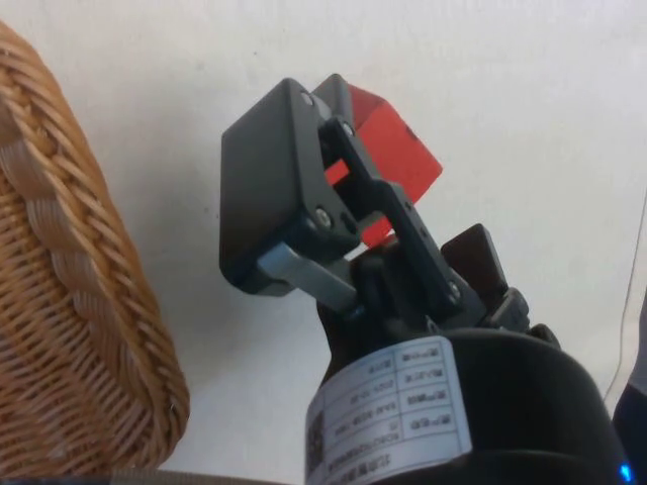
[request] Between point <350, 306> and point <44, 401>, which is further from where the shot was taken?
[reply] Point <44, 401>
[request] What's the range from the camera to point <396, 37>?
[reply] 11.6 inches
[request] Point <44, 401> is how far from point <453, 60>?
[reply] 9.9 inches
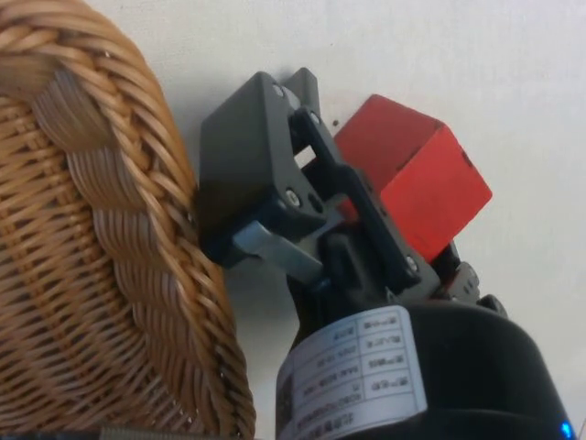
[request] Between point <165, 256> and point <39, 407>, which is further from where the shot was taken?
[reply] Point <39, 407>
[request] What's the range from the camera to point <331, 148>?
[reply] 7.2 inches
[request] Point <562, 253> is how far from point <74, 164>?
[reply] 11.8 inches
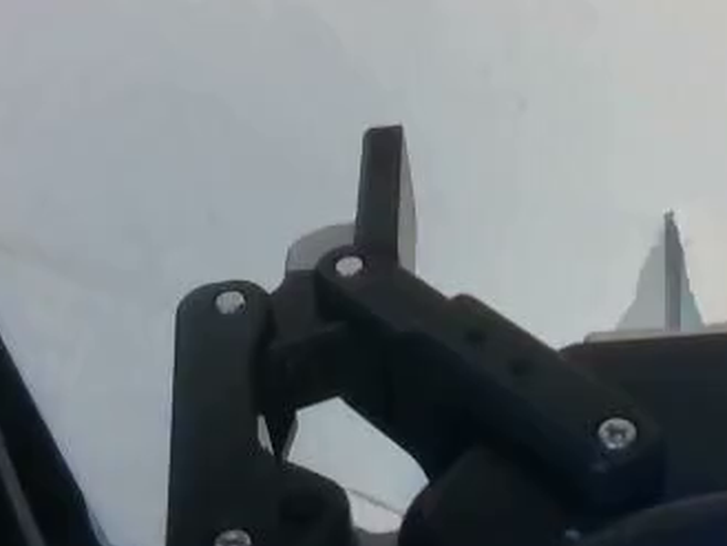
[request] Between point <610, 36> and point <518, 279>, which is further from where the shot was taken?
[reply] Point <518, 279>
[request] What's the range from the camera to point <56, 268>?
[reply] 29.9 inches
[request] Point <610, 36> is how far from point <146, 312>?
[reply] 12.5 inches
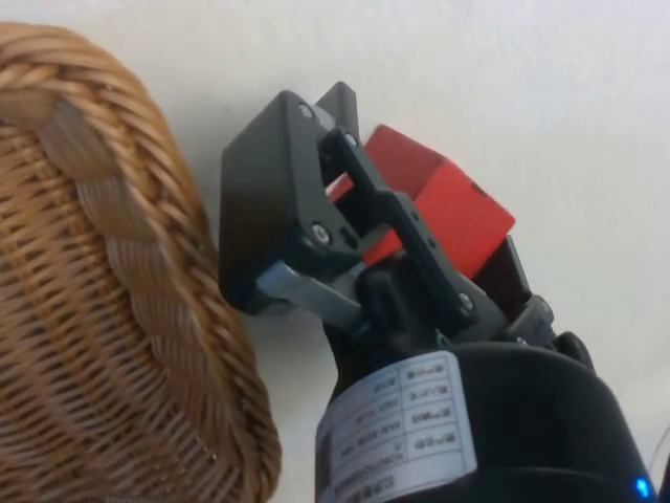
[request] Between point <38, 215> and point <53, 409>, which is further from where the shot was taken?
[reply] Point <53, 409>
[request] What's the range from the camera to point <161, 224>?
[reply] 6.9 inches
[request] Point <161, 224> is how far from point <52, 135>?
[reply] 1.8 inches
